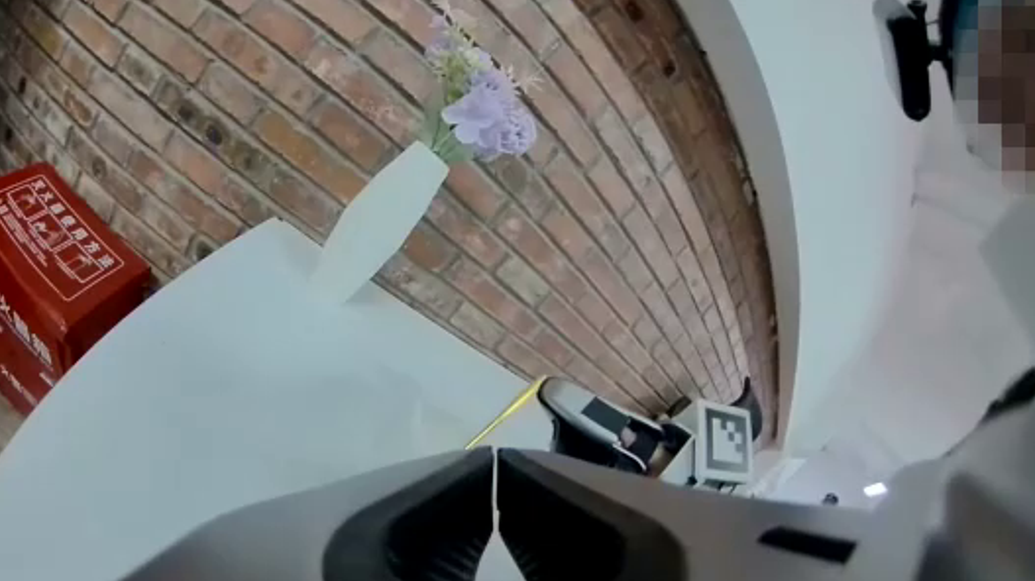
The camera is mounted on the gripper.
[INFO] the white vase at (383, 212) width (real) (metres): 0.074
[INFO] camera range to the white vase at (383, 212) (metres): 0.310
